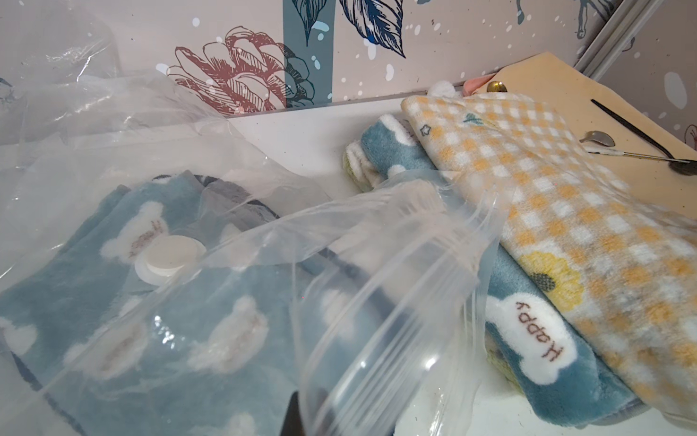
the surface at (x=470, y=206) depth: 305 millimeters
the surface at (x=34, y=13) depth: 347 millimeters
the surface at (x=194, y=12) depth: 422 millimeters
